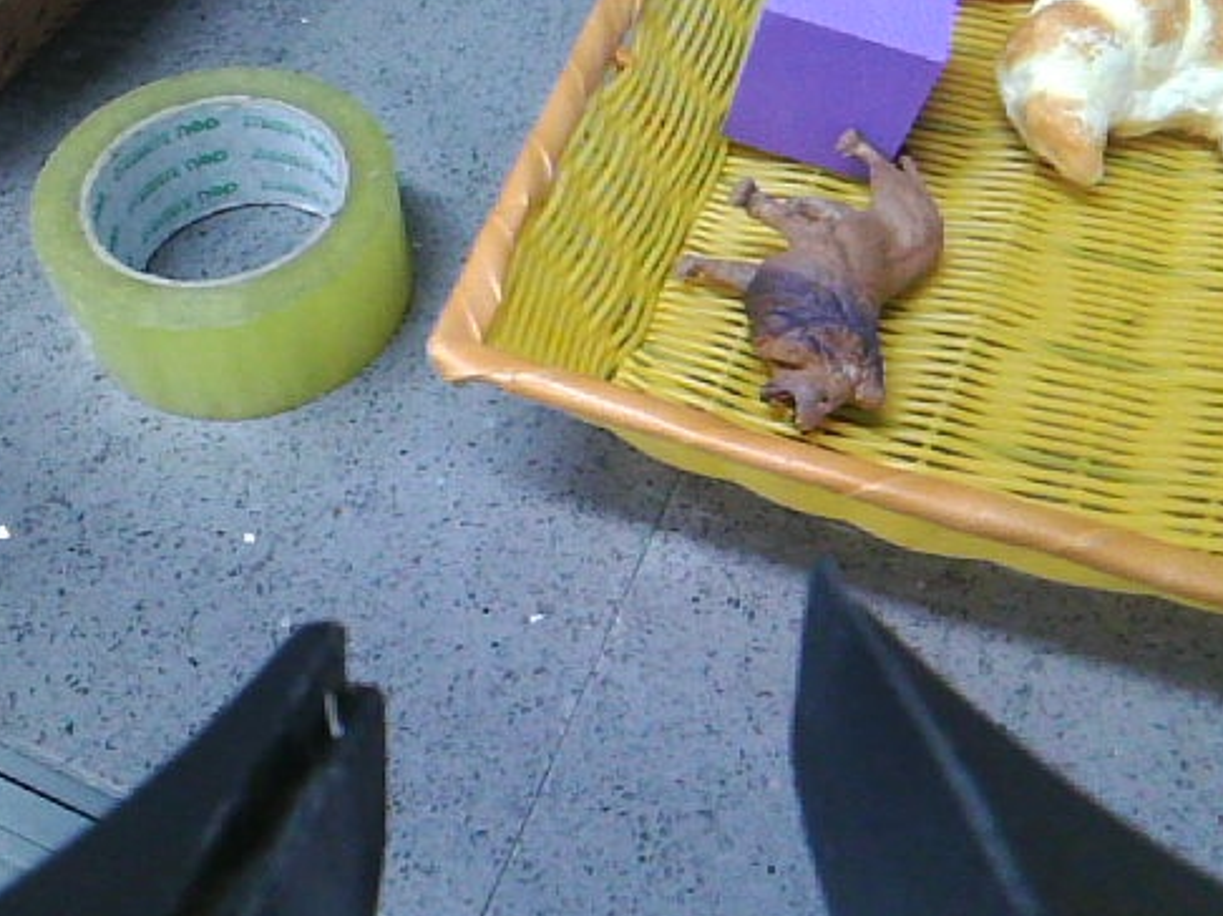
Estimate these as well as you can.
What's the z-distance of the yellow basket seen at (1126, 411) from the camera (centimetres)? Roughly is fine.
Approximately 38 centimetres.

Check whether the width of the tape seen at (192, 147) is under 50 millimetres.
Nope.

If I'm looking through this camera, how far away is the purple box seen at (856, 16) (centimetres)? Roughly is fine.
Approximately 39 centimetres.

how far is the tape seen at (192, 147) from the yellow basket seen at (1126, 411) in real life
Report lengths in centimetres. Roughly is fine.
Approximately 31 centimetres.

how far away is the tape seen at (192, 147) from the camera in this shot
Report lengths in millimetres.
Approximately 416 millimetres.

